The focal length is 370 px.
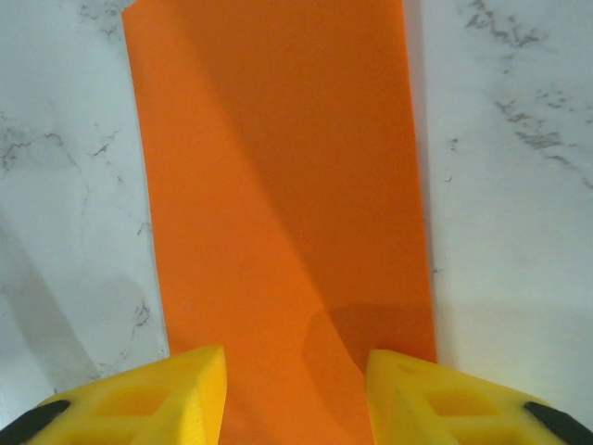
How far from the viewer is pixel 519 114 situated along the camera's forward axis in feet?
0.227

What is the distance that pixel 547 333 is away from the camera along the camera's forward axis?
0.071 m

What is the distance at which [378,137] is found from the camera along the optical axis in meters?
0.085

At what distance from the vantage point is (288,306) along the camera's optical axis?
0.106 m

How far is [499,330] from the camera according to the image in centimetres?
7.6

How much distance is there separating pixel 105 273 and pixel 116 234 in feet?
0.074

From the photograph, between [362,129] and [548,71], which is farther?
[362,129]

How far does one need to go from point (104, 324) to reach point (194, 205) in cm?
9.0

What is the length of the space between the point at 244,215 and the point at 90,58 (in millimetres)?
101

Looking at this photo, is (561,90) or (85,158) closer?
(561,90)

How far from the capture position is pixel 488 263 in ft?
0.248

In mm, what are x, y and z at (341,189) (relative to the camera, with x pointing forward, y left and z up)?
(92, -11, 9)

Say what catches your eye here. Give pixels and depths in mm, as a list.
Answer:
- strip (278, 185): 103 mm

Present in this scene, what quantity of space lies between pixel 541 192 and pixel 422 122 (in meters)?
0.027

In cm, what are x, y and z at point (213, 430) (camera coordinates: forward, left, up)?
(8.2, 1.9, -4.7)

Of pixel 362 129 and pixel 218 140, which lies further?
pixel 218 140

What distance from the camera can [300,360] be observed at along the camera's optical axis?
10.6 cm

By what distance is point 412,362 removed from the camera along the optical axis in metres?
0.080
